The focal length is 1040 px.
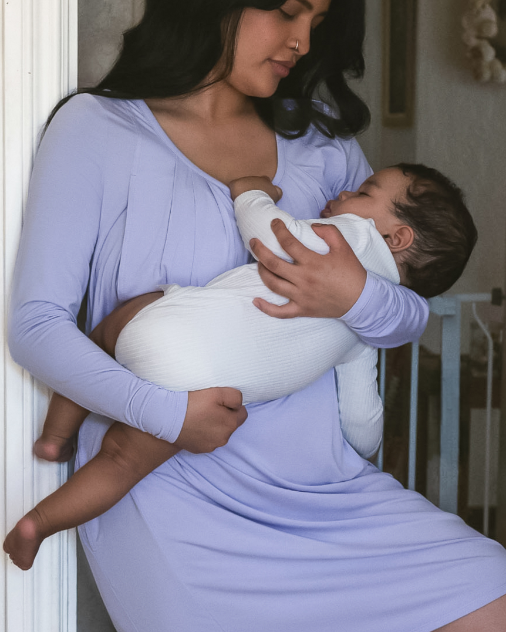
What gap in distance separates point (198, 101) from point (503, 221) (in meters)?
2.22

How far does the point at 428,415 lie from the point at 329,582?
1.97 meters

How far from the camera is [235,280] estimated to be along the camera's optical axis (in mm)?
1479

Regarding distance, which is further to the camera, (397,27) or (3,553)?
(397,27)

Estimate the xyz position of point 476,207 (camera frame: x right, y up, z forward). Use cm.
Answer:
(78, 38, 368)

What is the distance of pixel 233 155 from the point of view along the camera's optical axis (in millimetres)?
1641

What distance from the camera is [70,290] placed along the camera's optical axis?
146cm

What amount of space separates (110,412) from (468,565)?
0.58 m

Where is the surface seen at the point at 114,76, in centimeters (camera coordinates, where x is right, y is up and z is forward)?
(-21, 37, 163)

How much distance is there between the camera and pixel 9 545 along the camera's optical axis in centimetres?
152

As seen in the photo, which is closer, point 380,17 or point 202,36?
point 202,36

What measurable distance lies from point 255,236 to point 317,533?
46 centimetres

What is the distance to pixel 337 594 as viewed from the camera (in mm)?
1531

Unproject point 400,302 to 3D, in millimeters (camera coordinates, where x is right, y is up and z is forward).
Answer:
(218, 19, 1549)

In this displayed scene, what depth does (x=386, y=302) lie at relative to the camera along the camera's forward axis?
1.52 meters

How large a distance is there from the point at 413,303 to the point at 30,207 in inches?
23.0

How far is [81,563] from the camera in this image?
2896 millimetres

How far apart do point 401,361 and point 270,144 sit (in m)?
1.97

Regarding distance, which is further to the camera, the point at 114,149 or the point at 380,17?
the point at 380,17

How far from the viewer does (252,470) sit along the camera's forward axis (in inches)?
61.0

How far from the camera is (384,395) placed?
3435mm
